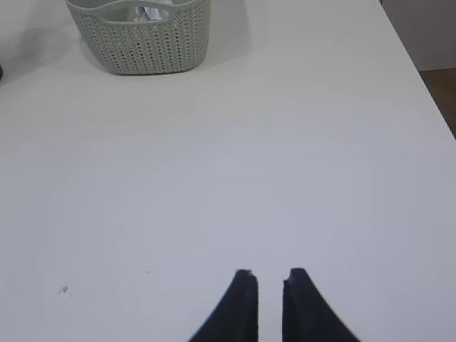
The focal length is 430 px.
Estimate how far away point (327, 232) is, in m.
0.39
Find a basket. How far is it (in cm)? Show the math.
Location: (128, 47)
Opposite edges: (83, 37), (207, 37)
Span in the image = 207 − 83 = 124 px
Physical span ≈ 13.3 cm
Distance = focal length × physical span ÷ span in the image = 430 × 13.3 ÷ 124 = 46.1 cm
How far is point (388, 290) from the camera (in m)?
0.35
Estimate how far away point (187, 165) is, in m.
0.43
